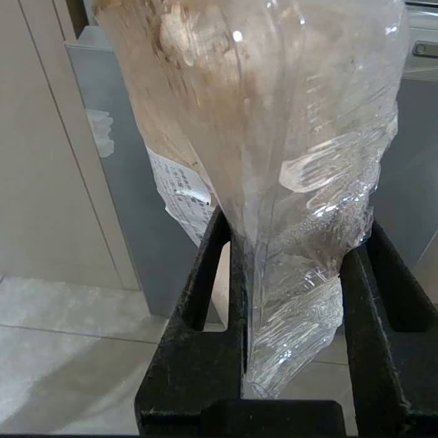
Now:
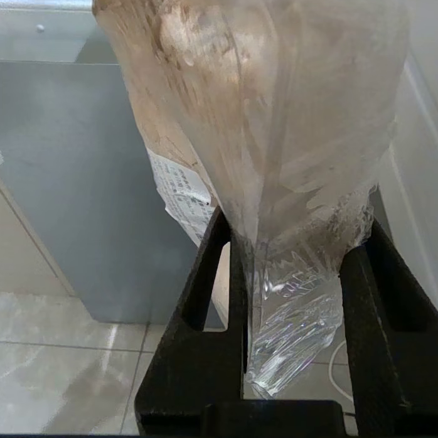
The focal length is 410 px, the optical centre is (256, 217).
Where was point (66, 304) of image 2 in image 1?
[120, 296]
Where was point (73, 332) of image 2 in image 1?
[129, 325]
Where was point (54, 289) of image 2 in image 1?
[109, 281]
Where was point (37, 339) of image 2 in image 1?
[93, 330]
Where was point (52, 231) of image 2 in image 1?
[139, 225]
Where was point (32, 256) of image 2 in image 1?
[96, 248]
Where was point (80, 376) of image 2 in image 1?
[138, 370]
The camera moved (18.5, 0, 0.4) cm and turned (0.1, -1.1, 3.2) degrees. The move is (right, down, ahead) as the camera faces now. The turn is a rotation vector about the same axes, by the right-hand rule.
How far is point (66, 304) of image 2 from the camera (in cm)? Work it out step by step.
In image 1: (120, 296)
Lens distortion: small
With the camera's turn undone = (120, 296) rotated by (-0.1, 1.1, -3.2) degrees = (133, 303)
Parallax in x = 133 − 66 = 67 px
Pixels from centre = 133 − 256 = -123 px
Depth = (focal length × move right − pixels from centre × move ahead) / parallax = (410 × 18.5 − (-123) × 0.4) / 67 = (7585 − (-49.2)) / 67 = 7634.2 / 67 = 113.9 cm
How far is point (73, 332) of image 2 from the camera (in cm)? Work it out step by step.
In image 1: (129, 325)
Lens distortion: small
With the camera's turn undone = (129, 325) rotated by (-0.1, 1.1, -3.2) degrees = (144, 332)
Parallax in x = 144 − 73 = 71 px
Pixels from centre = 144 − 256 = -112 px
Depth = (focal length × move right − pixels from centre × move ahead) / parallax = (410 × 18.5 − (-112) × 0.4) / 71 = (7585 − (-44.8)) / 71 = 7629.8 / 71 = 107.5 cm
